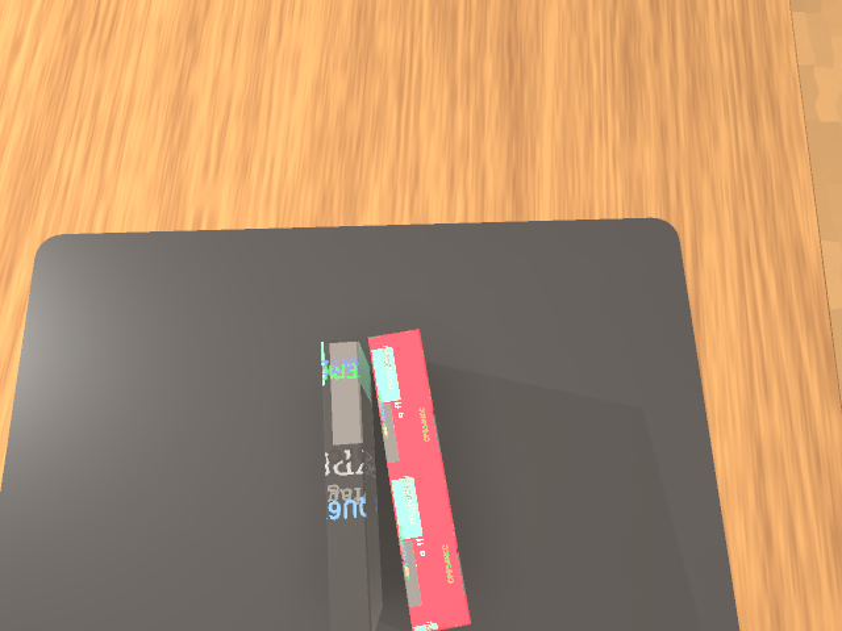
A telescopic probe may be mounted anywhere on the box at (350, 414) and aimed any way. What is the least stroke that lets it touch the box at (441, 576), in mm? 4 mm
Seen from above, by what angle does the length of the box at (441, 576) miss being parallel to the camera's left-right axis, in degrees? 80°
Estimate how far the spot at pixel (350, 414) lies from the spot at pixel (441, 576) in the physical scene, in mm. 75 mm
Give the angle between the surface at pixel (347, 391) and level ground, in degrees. 0°
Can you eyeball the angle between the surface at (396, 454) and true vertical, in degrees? 90°
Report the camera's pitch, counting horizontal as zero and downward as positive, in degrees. 74°
